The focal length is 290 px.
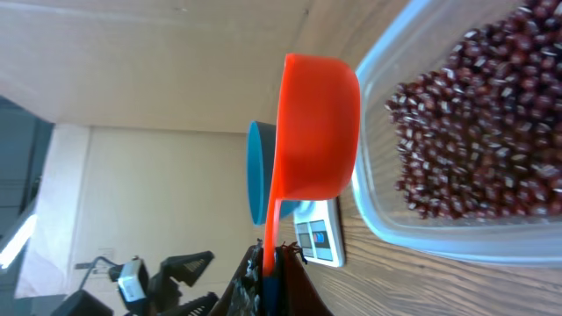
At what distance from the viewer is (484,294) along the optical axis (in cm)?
18.2

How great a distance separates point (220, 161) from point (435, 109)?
110.9 centimetres

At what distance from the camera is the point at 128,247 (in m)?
1.069

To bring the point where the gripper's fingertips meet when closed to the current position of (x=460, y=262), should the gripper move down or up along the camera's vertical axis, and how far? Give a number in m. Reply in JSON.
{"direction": "down", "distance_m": 0.040}

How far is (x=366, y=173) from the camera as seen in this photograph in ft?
0.638

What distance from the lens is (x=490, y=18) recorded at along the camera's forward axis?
13.4cm

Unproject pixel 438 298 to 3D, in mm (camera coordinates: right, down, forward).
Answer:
(124, 110, 219)

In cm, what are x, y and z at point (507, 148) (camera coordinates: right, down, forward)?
(10.9, -0.4, 13.5)

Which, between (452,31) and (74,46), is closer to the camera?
(452,31)

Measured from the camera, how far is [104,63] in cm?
67.2

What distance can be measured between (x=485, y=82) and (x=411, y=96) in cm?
4.7

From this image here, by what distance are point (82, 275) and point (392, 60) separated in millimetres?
1241

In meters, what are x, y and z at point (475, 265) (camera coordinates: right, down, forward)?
(0.131, 0.073, 0.189)

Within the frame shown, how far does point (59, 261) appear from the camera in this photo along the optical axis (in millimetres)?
994

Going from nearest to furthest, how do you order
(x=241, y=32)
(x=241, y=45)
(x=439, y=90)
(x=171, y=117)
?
(x=439, y=90)
(x=241, y=32)
(x=241, y=45)
(x=171, y=117)

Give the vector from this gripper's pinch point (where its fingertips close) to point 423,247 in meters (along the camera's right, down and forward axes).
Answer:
(0.069, 0.008, 0.039)

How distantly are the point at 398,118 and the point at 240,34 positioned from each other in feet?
1.561

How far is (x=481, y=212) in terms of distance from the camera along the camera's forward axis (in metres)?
0.141

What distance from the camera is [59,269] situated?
99.0 cm

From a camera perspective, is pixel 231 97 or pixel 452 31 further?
pixel 231 97

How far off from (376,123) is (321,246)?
0.253 metres

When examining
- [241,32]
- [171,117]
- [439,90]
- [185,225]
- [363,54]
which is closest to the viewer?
[439,90]

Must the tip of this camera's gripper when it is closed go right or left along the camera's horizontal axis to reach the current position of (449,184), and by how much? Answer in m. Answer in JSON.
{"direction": "right", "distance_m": 0.096}

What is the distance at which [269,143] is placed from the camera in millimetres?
391

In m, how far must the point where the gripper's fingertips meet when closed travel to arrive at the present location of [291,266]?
0.020

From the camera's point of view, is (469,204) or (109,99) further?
(109,99)

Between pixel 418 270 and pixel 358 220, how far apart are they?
0.104 meters
